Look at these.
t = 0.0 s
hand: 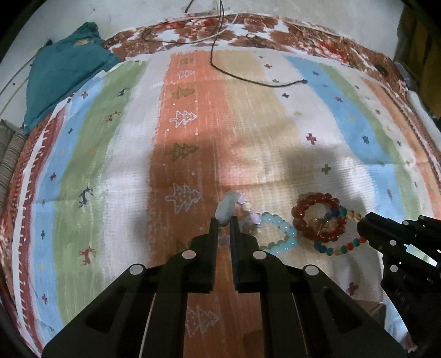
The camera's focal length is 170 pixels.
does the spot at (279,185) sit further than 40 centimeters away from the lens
No.
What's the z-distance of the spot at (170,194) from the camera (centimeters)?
The spot at (170,194) sits about 18.8 centimeters away.
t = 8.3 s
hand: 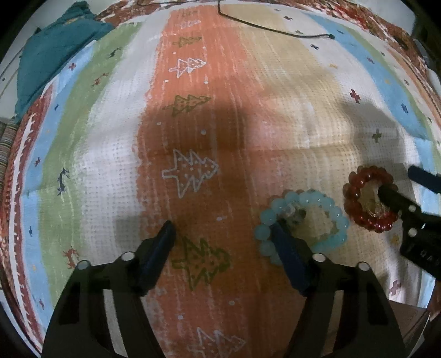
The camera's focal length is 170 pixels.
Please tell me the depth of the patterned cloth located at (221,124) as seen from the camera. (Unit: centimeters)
12.8 centimeters from the camera.
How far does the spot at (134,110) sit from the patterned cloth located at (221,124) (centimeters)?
Close to 8.7 centimeters.
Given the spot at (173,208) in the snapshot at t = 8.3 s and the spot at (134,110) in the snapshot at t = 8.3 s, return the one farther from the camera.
The spot at (134,110) in the snapshot at t = 8.3 s is the more distant one.
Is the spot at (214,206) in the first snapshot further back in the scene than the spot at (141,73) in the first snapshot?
No.
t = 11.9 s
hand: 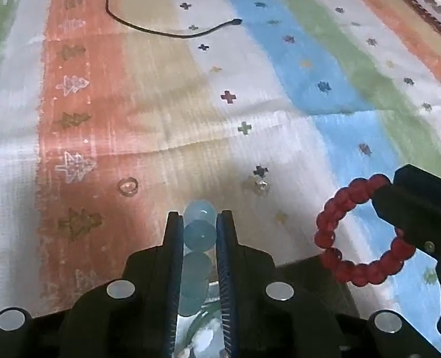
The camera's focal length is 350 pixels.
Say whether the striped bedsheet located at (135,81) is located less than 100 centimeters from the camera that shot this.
Yes.
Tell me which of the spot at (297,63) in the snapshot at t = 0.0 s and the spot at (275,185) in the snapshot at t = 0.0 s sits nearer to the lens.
Closer: the spot at (275,185) in the snapshot at t = 0.0 s
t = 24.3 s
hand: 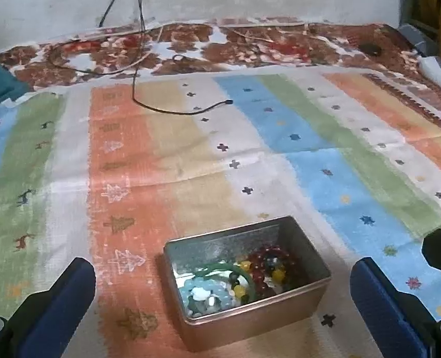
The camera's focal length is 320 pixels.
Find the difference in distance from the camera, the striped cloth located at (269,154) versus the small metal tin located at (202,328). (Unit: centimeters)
28.5 centimeters, approximately.
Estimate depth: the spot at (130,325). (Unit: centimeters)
It's about 27.9 centimeters away.
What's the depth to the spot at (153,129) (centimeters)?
58.7 centimeters, roughly.
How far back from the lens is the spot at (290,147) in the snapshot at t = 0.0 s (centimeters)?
Around 21.9 centimeters.
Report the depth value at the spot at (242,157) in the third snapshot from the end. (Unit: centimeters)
Maybe 12.4 centimeters.
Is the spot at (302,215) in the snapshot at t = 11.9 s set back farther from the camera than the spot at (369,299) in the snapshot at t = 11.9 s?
Yes.
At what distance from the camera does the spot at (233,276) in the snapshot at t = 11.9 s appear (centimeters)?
About 8.9 centimeters.
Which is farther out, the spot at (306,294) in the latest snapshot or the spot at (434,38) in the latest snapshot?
The spot at (434,38) in the latest snapshot sits farther back.
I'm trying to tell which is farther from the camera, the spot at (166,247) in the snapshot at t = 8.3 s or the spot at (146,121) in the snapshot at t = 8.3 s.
It would be the spot at (146,121) in the snapshot at t = 8.3 s.
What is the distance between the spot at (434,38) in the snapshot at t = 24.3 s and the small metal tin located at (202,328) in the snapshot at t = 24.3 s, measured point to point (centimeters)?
Roughly 146.5 centimeters in a straight line.
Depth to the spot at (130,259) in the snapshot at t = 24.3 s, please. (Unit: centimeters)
Looks like 34.8 centimeters.
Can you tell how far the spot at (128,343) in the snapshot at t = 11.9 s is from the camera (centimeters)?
Close to 6.9 centimeters.
